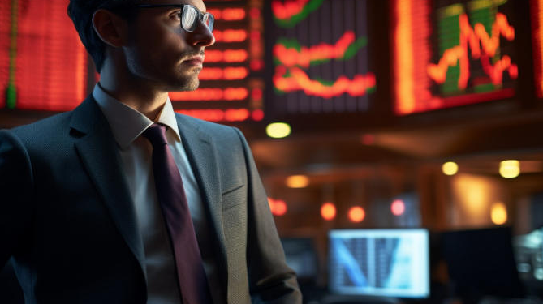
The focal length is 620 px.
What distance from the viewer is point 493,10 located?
3.37 metres

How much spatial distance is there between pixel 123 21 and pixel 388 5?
9.43 feet

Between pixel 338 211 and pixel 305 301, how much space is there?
762 mm

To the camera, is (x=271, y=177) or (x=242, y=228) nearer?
(x=242, y=228)

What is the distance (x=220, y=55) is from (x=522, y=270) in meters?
2.23

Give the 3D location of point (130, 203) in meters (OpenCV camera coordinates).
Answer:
(-0.23, 0.08, 1.02)

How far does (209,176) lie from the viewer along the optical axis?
115 cm

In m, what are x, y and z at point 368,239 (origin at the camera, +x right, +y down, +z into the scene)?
(0.63, 0.57, 3.95)

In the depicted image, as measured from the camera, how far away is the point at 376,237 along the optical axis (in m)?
3.93

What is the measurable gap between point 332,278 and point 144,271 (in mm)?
3244

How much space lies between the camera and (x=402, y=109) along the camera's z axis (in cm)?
366

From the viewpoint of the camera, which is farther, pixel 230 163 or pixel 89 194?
pixel 230 163

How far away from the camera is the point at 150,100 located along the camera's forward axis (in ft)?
3.85

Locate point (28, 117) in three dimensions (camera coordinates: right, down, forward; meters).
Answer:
(-1.35, -0.19, 3.47)

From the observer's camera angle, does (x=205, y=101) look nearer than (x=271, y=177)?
Yes

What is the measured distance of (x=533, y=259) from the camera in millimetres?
3548

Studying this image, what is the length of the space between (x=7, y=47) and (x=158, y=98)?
265 cm

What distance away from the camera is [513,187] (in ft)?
13.9

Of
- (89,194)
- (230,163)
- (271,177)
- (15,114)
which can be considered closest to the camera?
(89,194)

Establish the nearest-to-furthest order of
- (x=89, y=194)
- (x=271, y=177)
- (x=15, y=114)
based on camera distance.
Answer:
(x=89, y=194), (x=15, y=114), (x=271, y=177)

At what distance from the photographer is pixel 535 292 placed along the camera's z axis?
133 inches

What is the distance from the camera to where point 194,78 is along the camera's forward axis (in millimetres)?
1148

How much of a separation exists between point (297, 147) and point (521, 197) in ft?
5.61
